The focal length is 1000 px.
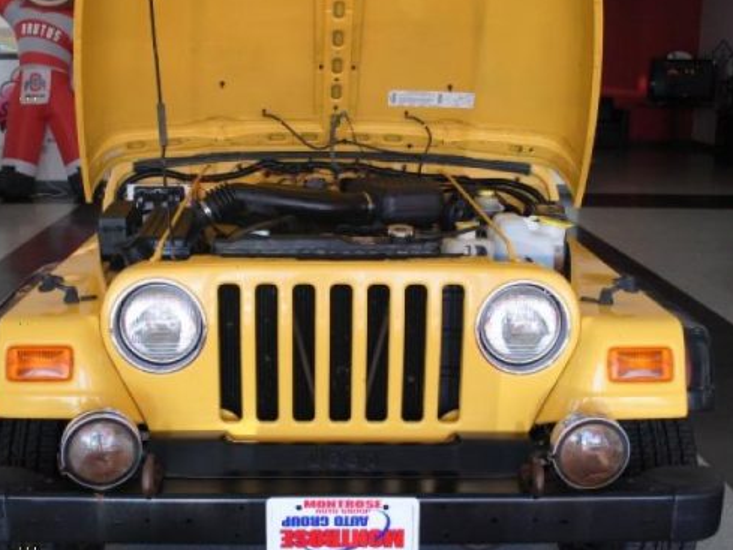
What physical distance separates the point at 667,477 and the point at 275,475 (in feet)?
3.03

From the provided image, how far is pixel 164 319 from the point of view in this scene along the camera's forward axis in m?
2.39

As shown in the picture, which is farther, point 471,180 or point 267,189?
point 471,180

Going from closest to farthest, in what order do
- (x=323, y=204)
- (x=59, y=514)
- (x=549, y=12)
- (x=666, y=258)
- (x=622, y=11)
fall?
1. (x=59, y=514)
2. (x=323, y=204)
3. (x=549, y=12)
4. (x=666, y=258)
5. (x=622, y=11)

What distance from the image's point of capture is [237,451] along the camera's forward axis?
242 centimetres

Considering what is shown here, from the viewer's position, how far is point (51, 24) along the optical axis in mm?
9491

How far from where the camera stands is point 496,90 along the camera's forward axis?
3.80 meters

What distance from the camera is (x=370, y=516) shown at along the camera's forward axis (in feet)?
7.51

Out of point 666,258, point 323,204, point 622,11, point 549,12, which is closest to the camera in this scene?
point 323,204

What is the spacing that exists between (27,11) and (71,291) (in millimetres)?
7661

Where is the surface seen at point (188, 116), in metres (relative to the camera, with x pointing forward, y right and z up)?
(3.81, -0.69, 0.61)

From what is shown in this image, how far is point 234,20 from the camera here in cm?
368

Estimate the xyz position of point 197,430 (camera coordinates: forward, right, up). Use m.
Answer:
(2.45, -0.42, -0.38)

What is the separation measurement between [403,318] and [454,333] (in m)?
0.15

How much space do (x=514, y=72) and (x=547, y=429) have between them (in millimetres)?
1685

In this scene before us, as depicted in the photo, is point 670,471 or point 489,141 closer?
point 670,471

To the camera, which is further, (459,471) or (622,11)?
(622,11)

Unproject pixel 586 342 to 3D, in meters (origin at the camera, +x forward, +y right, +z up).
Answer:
(2.52, 0.55, -0.17)

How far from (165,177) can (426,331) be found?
4.10ft

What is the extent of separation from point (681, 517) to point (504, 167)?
1655 millimetres

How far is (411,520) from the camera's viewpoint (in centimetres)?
228

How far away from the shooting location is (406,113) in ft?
12.6

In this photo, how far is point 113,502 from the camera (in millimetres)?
2254
